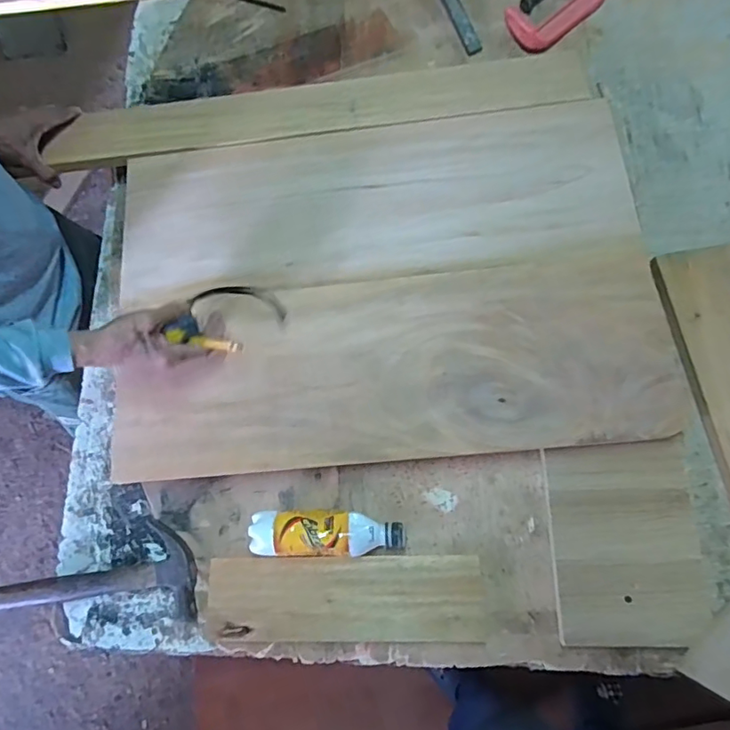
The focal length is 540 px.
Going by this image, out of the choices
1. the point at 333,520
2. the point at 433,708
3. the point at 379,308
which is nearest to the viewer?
the point at 333,520

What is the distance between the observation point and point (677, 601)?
63.4cm

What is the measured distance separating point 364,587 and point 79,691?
1264mm

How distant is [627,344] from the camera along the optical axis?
70.8cm

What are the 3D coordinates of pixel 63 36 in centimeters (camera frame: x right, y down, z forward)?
(-114.5, -124.1, 203.2)

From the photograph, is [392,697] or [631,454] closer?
[631,454]

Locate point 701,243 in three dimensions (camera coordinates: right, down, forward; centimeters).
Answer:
(46.3, -16.7, 76.3)

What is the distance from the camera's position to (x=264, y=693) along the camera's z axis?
135.3cm

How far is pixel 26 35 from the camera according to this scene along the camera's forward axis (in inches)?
79.63

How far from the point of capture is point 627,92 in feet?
2.90

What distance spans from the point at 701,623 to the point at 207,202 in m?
0.86

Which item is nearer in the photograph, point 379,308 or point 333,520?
point 333,520

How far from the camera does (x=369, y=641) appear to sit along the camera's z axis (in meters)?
0.65

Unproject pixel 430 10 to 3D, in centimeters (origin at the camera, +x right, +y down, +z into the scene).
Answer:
(11.2, -61.2, 95.3)

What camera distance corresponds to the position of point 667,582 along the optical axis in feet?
2.10

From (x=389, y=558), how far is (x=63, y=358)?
0.46 meters

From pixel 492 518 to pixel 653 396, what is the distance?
0.836 feet

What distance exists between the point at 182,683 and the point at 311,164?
55.89 inches

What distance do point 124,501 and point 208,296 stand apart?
0.32 m

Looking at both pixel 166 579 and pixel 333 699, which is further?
pixel 333 699

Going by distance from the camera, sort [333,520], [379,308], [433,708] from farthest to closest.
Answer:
[433,708] → [379,308] → [333,520]

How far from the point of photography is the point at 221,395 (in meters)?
0.70

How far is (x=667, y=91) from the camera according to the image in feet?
2.86
